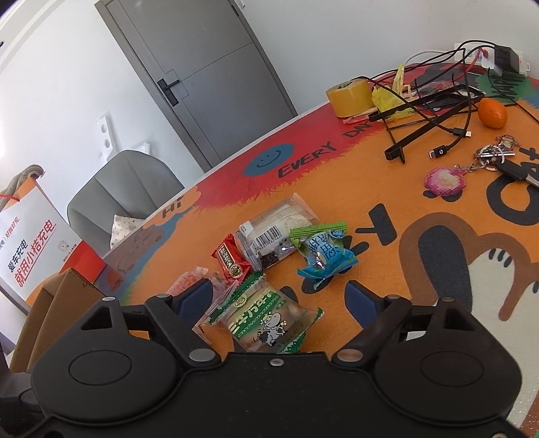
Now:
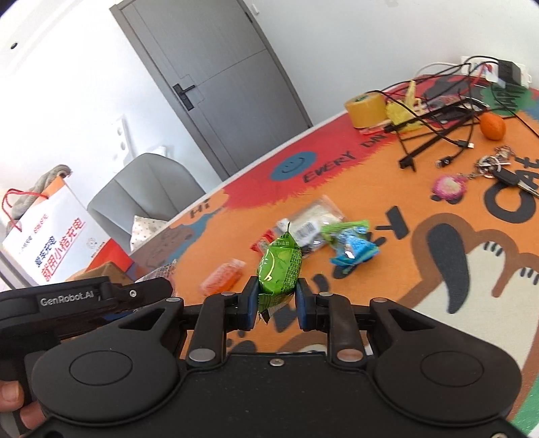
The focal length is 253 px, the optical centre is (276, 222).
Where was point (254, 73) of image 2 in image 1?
[240, 67]
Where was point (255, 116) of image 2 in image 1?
[241, 110]
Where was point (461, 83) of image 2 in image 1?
[454, 70]
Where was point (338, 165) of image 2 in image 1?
[317, 158]
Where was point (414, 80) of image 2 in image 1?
[403, 66]
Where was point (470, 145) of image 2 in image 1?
[468, 133]
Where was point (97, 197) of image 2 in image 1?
[77, 196]
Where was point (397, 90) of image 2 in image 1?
[385, 78]
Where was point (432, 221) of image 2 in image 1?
[425, 222]
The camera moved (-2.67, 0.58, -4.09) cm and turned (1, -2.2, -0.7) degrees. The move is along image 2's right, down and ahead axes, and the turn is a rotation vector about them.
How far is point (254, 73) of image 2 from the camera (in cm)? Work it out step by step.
In image 1: (240, 67)
Lens distortion: too large to triangulate
Estimated depth ~ 166.1 cm
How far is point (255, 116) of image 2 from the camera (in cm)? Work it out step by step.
In image 1: (241, 110)
Lens distortion: too large to triangulate
Estimated depth ~ 182.0 cm
